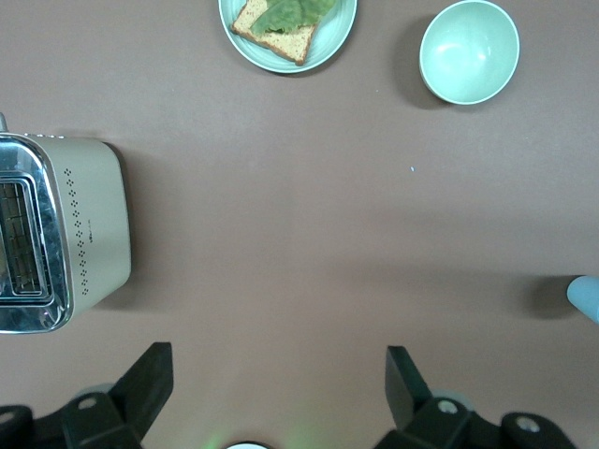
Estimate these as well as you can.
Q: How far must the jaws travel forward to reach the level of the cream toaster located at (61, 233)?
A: 277 mm
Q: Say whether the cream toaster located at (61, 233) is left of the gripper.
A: yes
